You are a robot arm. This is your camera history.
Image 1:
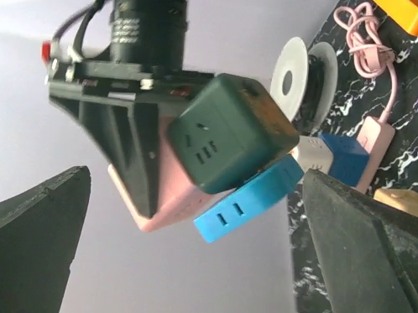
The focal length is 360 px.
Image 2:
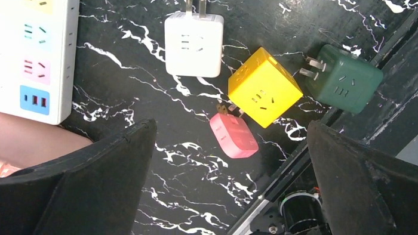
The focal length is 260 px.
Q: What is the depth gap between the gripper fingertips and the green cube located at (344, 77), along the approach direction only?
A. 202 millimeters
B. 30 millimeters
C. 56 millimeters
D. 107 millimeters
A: D. 107 millimeters
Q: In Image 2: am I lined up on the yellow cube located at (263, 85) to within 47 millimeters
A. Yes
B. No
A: B. No
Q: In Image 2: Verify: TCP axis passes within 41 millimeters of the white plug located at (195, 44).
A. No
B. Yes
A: A. No
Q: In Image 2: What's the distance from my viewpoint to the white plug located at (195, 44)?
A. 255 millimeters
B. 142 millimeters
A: A. 255 millimeters
